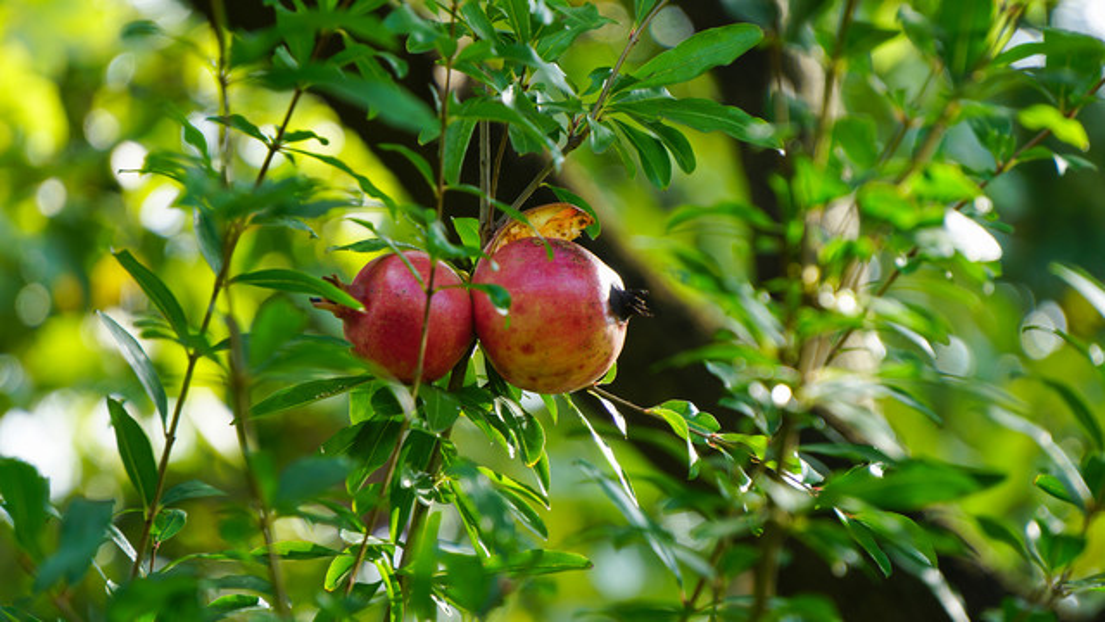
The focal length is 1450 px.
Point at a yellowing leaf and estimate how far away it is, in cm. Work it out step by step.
Location: (543, 225)
Edges: (487, 244), (593, 216)
Size in pixels = sqrt((593 - 487)^2 + (244 - 216)^2) = 110 px
Real size: about 5.7 cm
Depth = focal length * real size / size in pixels = 1450 * 5.7 / 110 = 75.1 cm
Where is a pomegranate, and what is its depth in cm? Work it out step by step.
Location: (553, 315)
Edges: (477, 266), (617, 356)
Size in pixels = sqrt((617 - 477)^2 + (356 - 266)^2) = 166 px
Real size: about 8.1 cm
Depth = focal length * real size / size in pixels = 1450 * 8.1 / 166 = 70.8 cm
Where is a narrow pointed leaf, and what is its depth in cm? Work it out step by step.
Location: (297, 285)
Edges: (235, 277), (363, 304)
Size in pixels = sqrt((363 - 235)^2 + (304 - 277)^2) = 131 px
Real size: about 6.1 cm
Depth = focal length * real size / size in pixels = 1450 * 6.1 / 131 = 67.5 cm
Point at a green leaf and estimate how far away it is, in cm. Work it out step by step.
Location: (905, 484)
Edges: (822, 489), (998, 479)
Size in pixels = sqrt((998 - 822)^2 + (489 - 479)^2) = 176 px
Real size: about 6.6 cm
Depth = focal length * real size / size in pixels = 1450 * 6.6 / 176 = 54.4 cm
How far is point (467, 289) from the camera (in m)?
0.717
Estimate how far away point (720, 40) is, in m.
0.737
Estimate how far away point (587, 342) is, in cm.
70.8
